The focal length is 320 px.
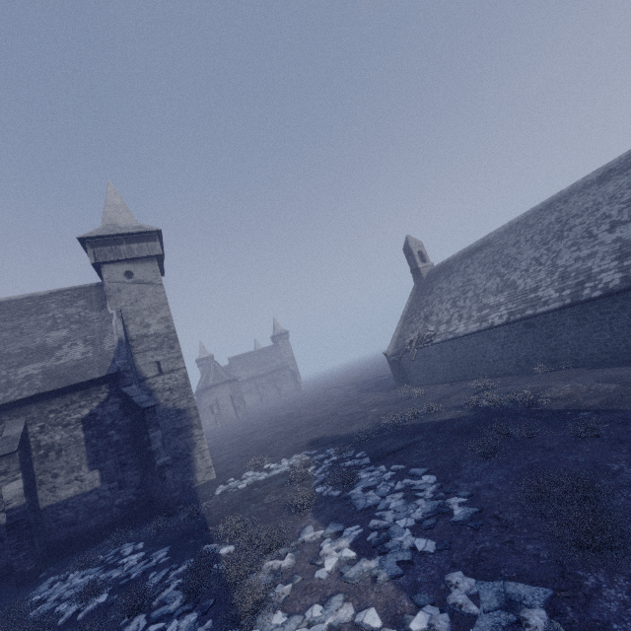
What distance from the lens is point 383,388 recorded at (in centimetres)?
3017

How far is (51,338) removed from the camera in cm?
1630

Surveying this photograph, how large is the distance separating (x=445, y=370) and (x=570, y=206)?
40.2ft

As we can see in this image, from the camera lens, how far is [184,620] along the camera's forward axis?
6.28 meters

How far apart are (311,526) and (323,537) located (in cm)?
72

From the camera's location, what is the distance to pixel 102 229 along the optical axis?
19.2m

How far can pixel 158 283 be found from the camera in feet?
64.2

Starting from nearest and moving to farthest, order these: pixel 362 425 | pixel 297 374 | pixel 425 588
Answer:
pixel 425 588 < pixel 362 425 < pixel 297 374

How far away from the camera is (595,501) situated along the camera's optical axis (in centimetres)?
551

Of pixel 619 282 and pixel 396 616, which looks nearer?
pixel 396 616

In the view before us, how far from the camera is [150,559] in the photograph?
386 inches

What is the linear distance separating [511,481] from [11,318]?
2311 cm

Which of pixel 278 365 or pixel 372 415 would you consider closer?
pixel 372 415

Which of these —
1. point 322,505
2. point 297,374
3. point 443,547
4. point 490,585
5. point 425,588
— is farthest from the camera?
point 297,374

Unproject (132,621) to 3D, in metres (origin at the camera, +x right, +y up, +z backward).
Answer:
(-3.98, -6.66, -6.86)

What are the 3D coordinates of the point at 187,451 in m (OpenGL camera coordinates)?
(-7.18, -7.63, -17.75)

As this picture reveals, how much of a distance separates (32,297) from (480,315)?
2651 cm

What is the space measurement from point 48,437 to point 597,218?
2787 cm

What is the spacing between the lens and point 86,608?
811 cm

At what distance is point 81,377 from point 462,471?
16.1 metres

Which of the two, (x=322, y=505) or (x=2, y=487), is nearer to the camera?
(x=322, y=505)

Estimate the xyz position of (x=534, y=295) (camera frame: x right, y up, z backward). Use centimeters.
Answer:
(1151, 106, -1655)

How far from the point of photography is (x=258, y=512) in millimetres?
10727
